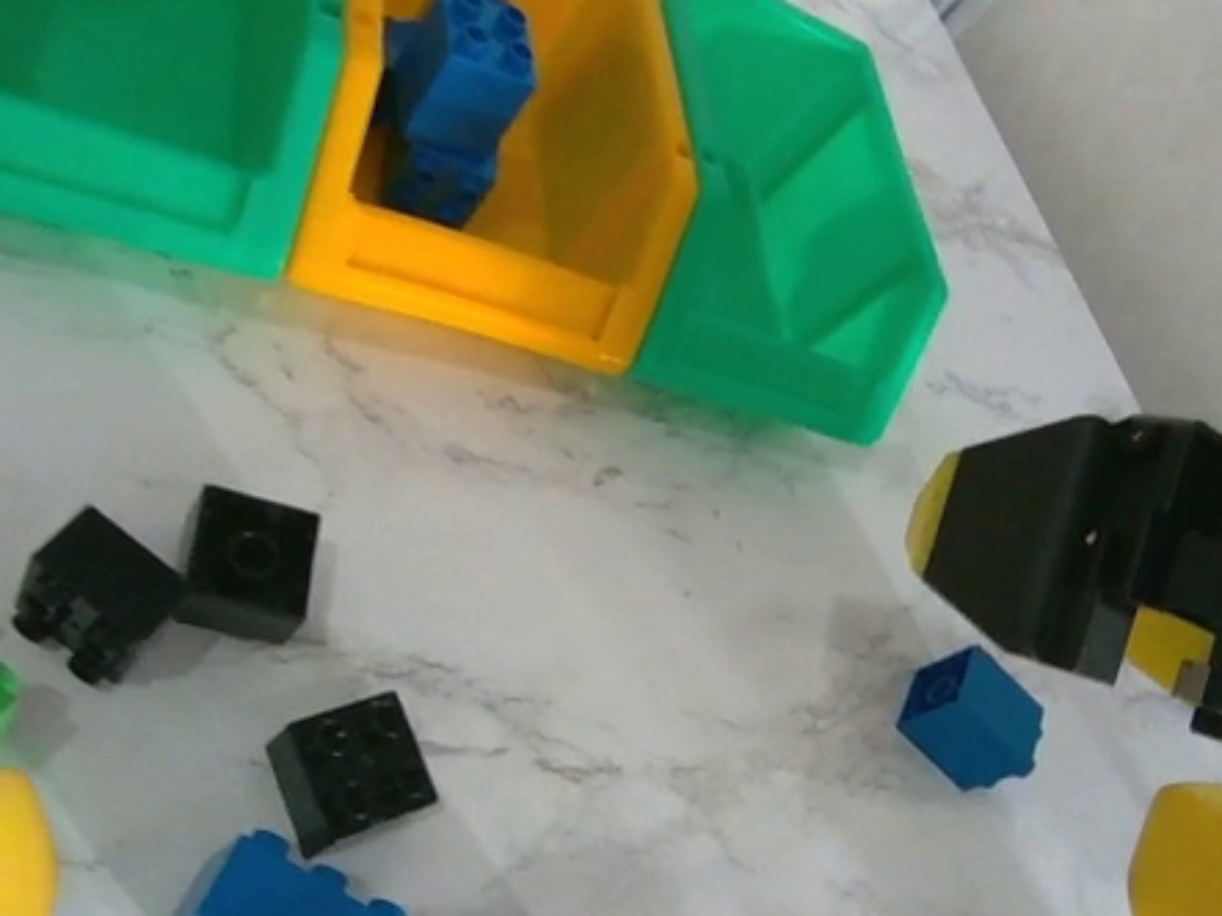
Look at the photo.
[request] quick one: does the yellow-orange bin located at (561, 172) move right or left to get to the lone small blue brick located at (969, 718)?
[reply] Right
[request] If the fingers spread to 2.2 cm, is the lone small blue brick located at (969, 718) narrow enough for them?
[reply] No
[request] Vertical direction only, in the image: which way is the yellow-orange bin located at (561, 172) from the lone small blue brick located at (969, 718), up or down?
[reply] Up
